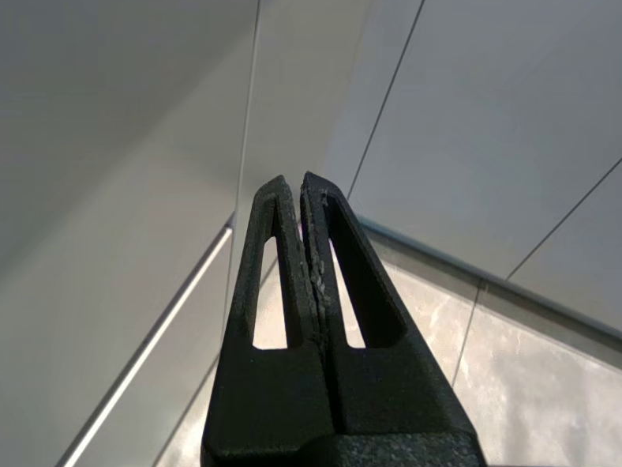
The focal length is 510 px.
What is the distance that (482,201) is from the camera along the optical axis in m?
0.850

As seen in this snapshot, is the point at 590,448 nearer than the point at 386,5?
No

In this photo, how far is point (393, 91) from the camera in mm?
750

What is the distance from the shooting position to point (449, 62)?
0.691 metres

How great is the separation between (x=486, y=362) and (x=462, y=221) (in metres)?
0.268

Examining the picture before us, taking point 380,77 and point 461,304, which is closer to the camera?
point 380,77

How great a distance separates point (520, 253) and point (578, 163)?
208 mm

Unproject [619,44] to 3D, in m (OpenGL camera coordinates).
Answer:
(0.341, 0.212, -0.611)

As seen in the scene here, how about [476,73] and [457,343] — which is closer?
[476,73]

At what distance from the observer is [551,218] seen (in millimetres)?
826

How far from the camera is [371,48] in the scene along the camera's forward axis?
709mm

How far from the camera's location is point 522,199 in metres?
0.819

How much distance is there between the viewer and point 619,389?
97.6 cm

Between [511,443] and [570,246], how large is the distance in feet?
1.104

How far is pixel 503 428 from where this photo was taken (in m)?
0.905

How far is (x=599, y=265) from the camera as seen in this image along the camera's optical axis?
86.4cm

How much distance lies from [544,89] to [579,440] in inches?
23.49

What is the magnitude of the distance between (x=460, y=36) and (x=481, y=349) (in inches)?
22.51

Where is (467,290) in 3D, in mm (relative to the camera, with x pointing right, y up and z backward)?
(301, -111, -1051)

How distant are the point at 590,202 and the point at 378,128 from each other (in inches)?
12.48

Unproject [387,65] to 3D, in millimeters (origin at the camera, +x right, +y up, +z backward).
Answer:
(103, 232, -722)
